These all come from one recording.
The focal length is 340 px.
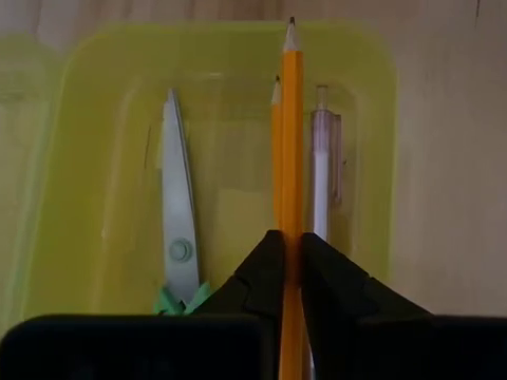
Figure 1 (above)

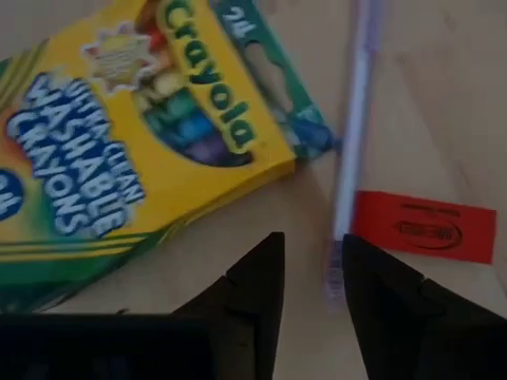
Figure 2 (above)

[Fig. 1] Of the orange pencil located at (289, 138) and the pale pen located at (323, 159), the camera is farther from the pale pen.
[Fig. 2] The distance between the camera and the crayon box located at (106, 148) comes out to 109 mm.
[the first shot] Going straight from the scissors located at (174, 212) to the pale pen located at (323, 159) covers 69 mm.
